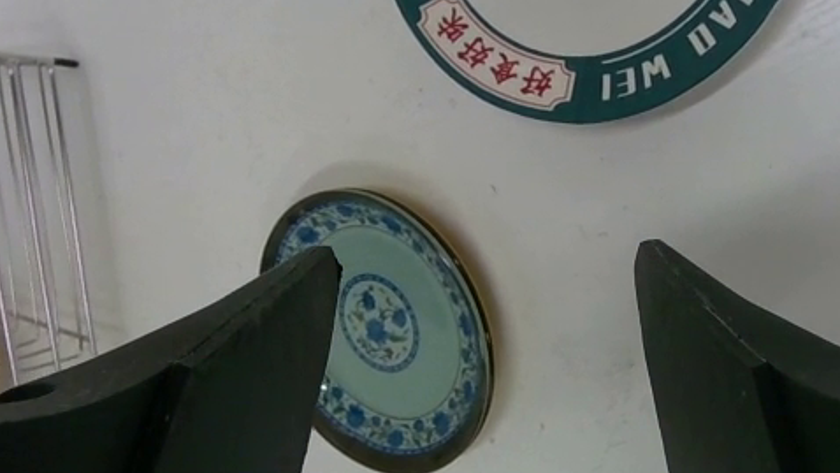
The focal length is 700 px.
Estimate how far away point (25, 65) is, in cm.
49.1
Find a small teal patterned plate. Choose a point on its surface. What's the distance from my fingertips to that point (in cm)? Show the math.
Where the fingertips would meet: pixel (485, 257), depth ≈ 14.9 cm
Small teal patterned plate: pixel (403, 407), depth ≈ 36.0 cm
Forward = object depth - fingertip depth = 36.0 - 14.9 = 21.1 cm
Right of the fingertips ≈ -5.0 cm
Down from the fingertips ≈ 10.5 cm
Distance = √(forward² + right² + down²) = √(21.1² + (-5.0)² + 10.5²) = 24.1 cm
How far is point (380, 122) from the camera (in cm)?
34.4
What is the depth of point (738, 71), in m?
0.254
